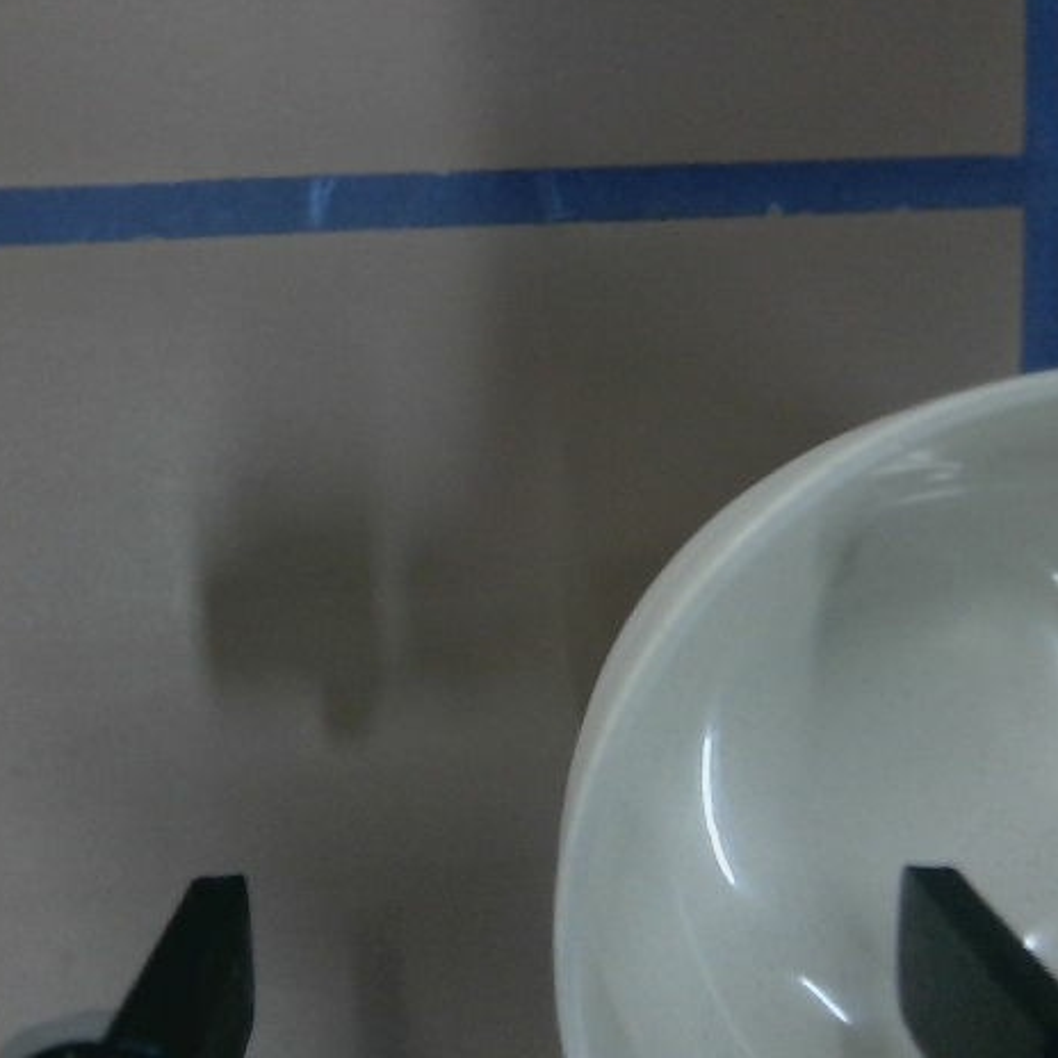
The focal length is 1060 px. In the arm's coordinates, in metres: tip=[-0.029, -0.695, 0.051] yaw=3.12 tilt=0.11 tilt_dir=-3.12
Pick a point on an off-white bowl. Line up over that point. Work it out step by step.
Off-white bowl: at (926, 653)
Spot straight below the gripper: (526, 787)
Gap right in the image ≈ 0.077 m
Gap up in the image ≈ 0.025 m
Image right, in the arm's axes = (cos(yaw), sin(yaw)) = (cos(3.12), sin(3.12)) = (-1.000, 0.022)
Image up, in the arm's axes = (-sin(yaw), cos(yaw)) = (-0.022, -1.000)
Move = gap right × image right + gap up × image up = 0.077 × (-1.000, 0.022) + 0.025 × (-0.022, -1.000) = (-0.078, -0.023) m
New position = tip + move = (-0.029, -0.695) + (-0.078, -0.023) = (-0.107, -0.718) m
Distance to move = √((-0.078)² + (-0.023)²) = 0.081 m
Lined up before moving (within 0.02 m)? 0.081 ≥ 0.02, so no
